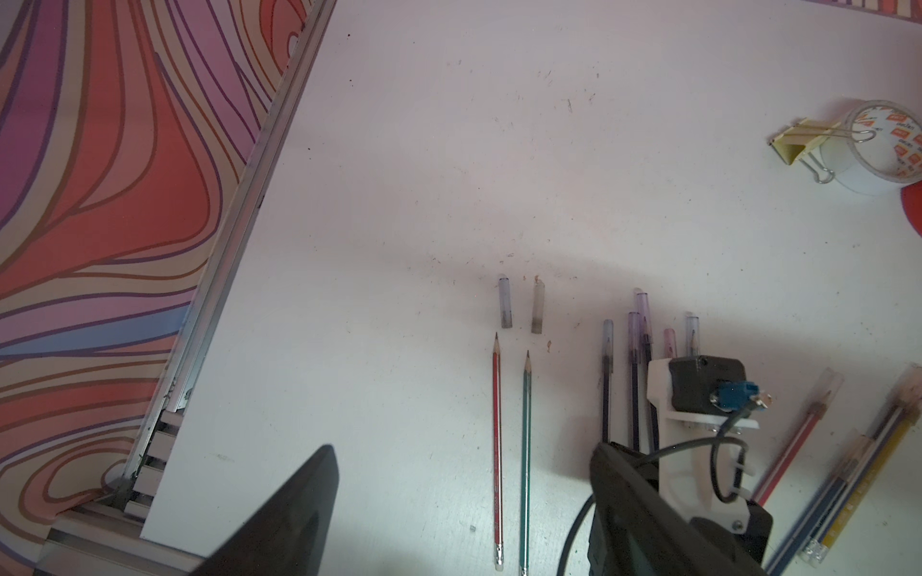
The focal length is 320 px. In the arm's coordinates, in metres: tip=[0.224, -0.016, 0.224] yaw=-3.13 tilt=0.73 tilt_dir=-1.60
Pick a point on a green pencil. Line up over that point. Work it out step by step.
Green pencil: pixel (526, 377)
Spot straight below the gripper: (455, 403)
Error right in the picture ≈ 0.067 m
Error up in the picture ≈ 0.022 m
Picture right, in the arm's axes = (cos(yaw), sin(yaw)) = (cos(-3.13), sin(-3.13)) = (-1.000, -0.012)
Picture up, in the arm's axes = (-sin(yaw), cos(yaw)) = (0.012, -1.000)
Move = error right × picture right + error up × picture up = 0.067 × (-1.000, -0.012) + 0.022 × (0.012, -1.000) = (-0.067, -0.023) m
Target = tip + move = (0.224, -0.016) + (-0.067, -0.023) = (0.157, -0.039) m
Length of the move = √((-0.067)² + (-0.023)²) = 0.071 m
Lined up before moving (within 0.02 m)? 0.071 ≥ 0.02, so no
